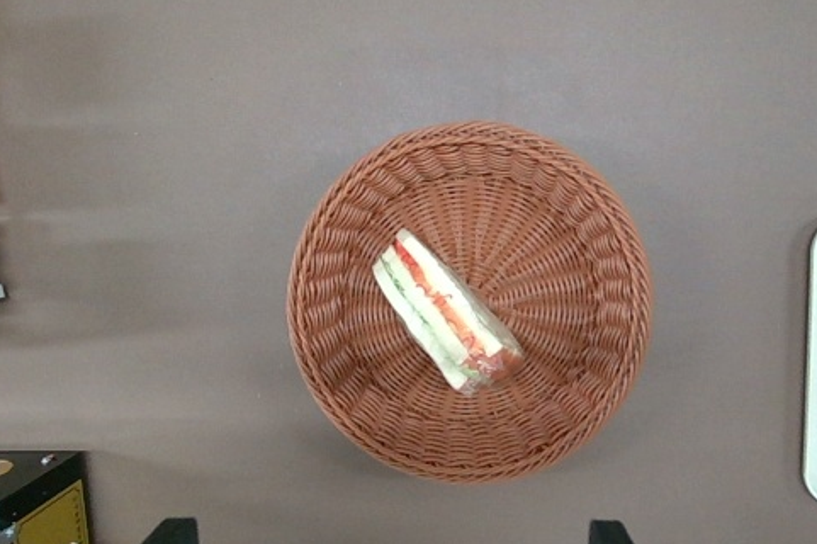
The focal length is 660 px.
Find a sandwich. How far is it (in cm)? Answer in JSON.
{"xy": [444, 311], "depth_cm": 48.6}
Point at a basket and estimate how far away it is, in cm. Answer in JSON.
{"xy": [580, 379], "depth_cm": 56.5}
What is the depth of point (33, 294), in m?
0.595
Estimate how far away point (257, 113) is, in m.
0.566
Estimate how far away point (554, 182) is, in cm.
53.3
